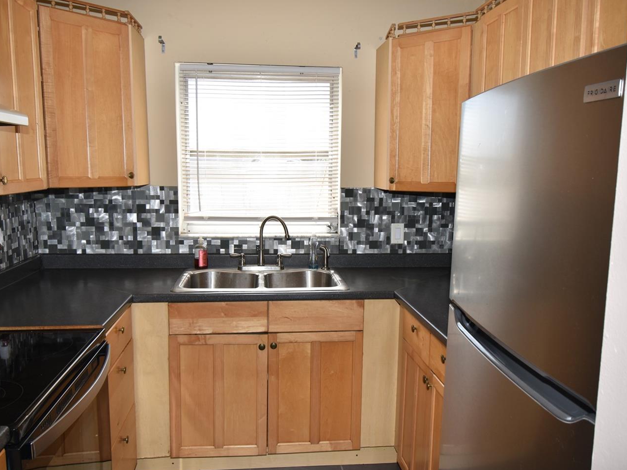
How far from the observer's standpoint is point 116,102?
248 centimetres

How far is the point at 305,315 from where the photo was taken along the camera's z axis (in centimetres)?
237

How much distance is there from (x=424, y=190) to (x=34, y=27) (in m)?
1.93

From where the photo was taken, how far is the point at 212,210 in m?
2.90

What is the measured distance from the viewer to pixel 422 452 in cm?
202

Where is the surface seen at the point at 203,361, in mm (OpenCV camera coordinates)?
(-508, 584, 2352)

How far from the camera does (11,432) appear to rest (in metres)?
1.11

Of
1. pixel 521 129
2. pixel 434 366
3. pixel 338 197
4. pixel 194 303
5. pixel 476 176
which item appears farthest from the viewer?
pixel 338 197

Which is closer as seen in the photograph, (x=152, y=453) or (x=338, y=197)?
(x=152, y=453)

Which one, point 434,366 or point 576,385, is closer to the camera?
point 576,385

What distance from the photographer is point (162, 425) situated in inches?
93.9

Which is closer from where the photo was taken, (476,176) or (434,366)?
(476,176)

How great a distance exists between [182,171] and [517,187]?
2103 mm

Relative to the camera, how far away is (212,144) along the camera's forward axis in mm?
2851

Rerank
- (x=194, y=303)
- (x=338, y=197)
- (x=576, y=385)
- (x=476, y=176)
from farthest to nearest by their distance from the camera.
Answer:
(x=338, y=197) → (x=194, y=303) → (x=476, y=176) → (x=576, y=385)

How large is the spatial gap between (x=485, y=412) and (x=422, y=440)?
2.61 ft

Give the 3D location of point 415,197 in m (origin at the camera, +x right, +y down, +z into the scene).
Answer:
(0.59, -0.22, 2.97)

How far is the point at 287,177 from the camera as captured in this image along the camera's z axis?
9.58 ft

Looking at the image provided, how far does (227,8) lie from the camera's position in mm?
2786

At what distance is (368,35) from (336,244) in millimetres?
1188

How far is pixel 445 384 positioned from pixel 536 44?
46.3 inches

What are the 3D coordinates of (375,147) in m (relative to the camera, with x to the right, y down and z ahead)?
(0.35, -0.50, 2.91)

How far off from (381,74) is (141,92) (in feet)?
4.17
